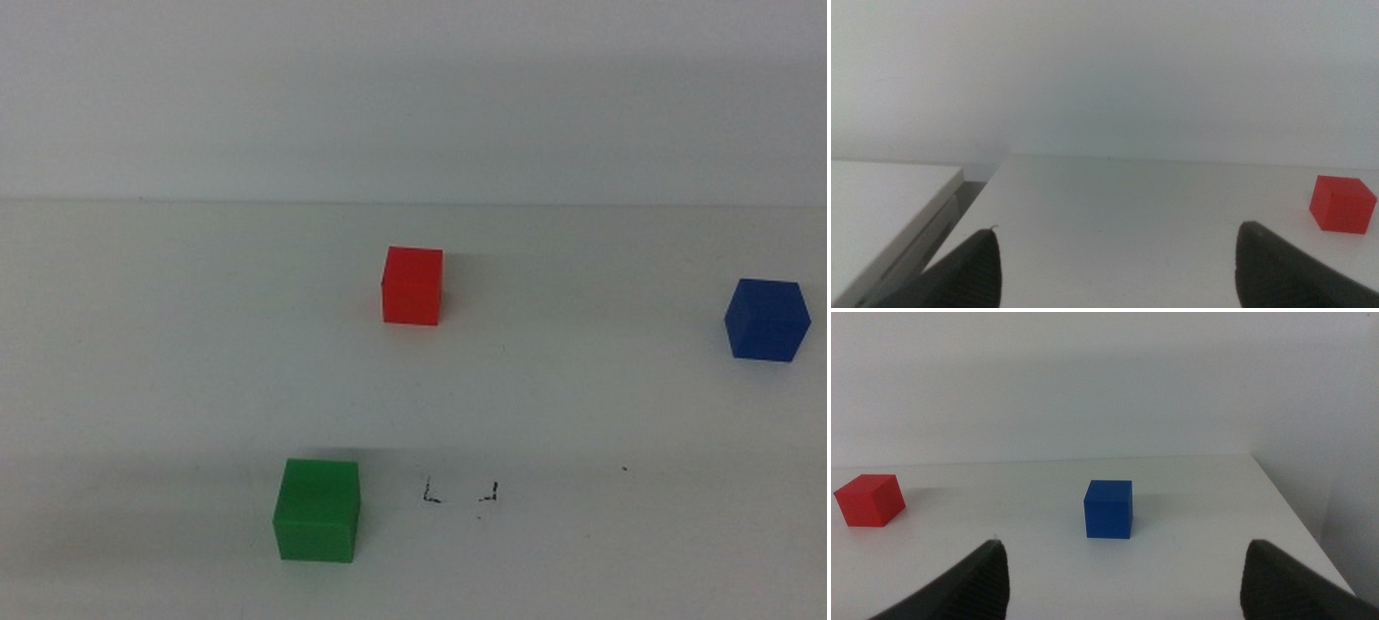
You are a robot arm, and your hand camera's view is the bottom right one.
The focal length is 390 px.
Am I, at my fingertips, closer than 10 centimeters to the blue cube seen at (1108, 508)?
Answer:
No
